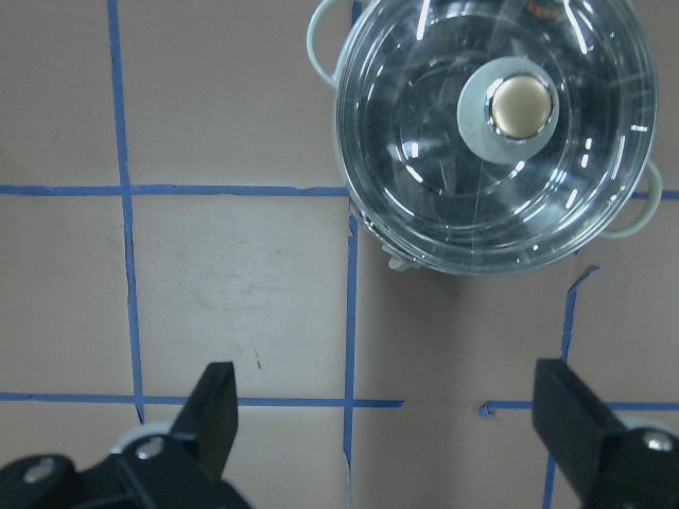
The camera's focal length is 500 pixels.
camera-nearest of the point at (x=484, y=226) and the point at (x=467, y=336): The point at (x=484, y=226)
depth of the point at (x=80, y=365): 56 centimetres
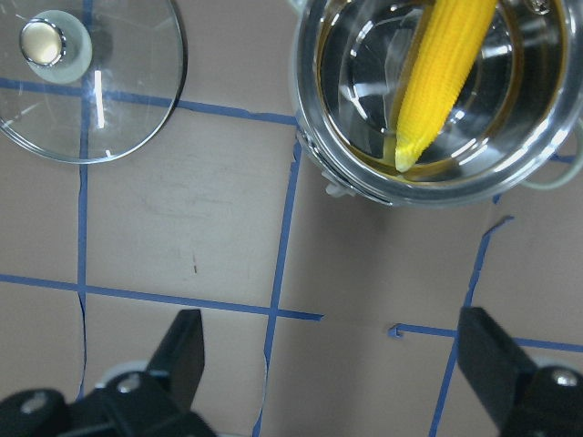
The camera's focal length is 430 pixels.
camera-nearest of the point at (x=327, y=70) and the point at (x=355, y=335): The point at (x=327, y=70)
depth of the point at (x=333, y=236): 51 centimetres
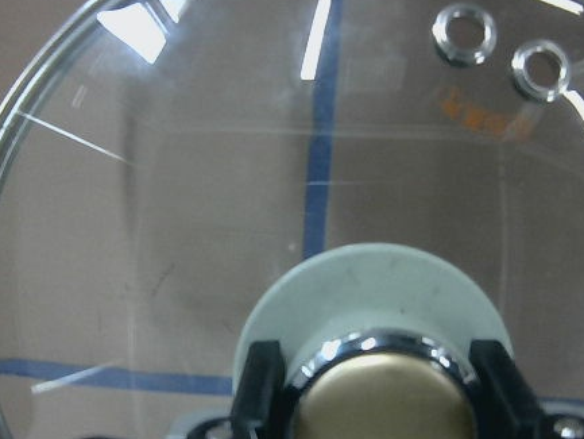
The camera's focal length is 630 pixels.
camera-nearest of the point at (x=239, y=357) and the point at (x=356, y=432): The point at (x=356, y=432)
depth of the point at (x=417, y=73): 27 centimetres
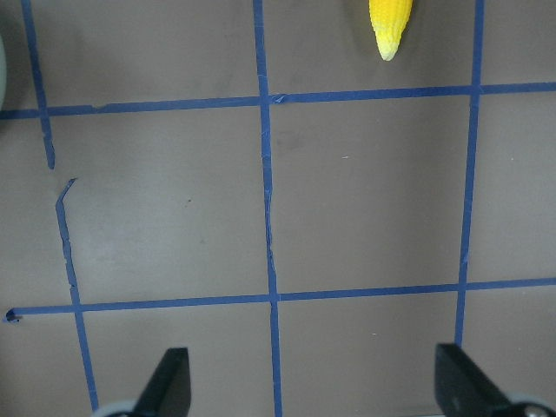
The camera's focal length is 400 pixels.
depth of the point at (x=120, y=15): 42 centimetres
